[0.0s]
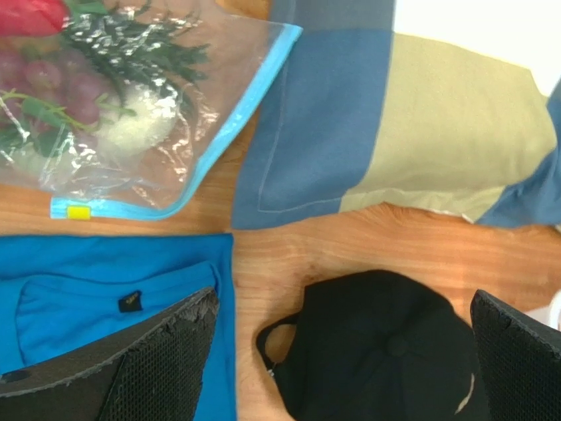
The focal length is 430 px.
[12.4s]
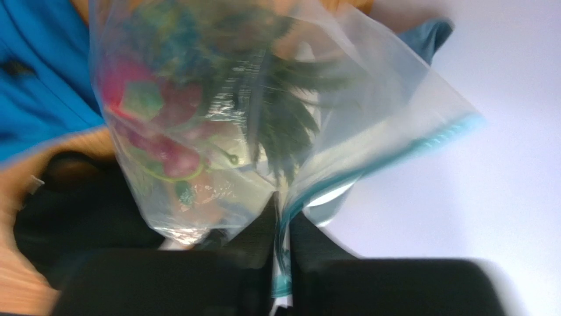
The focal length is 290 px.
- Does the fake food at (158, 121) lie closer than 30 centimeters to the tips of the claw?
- Yep
